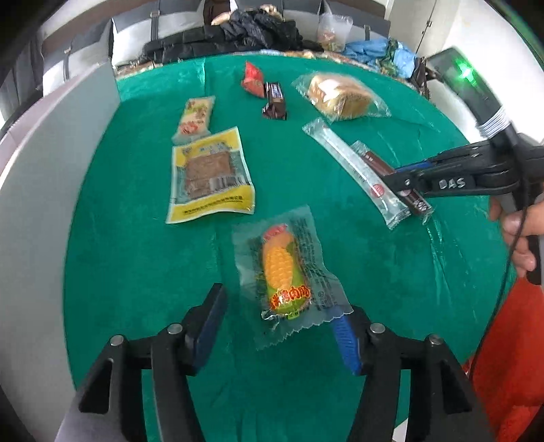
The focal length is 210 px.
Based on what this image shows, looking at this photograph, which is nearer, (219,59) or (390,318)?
(390,318)

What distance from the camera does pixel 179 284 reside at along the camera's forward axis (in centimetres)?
13.2

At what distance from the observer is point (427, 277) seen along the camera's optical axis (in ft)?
0.516

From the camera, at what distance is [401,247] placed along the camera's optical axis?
0.552ft

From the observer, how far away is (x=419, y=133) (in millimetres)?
298

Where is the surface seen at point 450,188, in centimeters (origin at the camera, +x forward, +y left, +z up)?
(10.6, -12.5, 3.2)

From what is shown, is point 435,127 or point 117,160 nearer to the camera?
point 117,160

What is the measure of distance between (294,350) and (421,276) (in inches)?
5.31

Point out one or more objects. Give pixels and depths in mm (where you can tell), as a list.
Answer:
- clear-packed corn-shaped yellow sausage [282, 268]
- small pale-yellow pack [195, 117]: 196 mm

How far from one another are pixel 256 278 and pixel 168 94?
327 mm

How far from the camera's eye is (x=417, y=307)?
142mm

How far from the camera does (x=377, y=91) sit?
1.227ft

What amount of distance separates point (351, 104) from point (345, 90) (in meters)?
0.023

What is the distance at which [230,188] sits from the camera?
6.39 inches

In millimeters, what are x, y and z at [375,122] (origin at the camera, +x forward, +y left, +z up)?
(276, -164, 179)

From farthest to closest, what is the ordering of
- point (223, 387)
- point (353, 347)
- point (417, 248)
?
point (417, 248), point (223, 387), point (353, 347)

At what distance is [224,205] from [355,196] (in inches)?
4.77

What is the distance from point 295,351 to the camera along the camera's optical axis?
120 millimetres
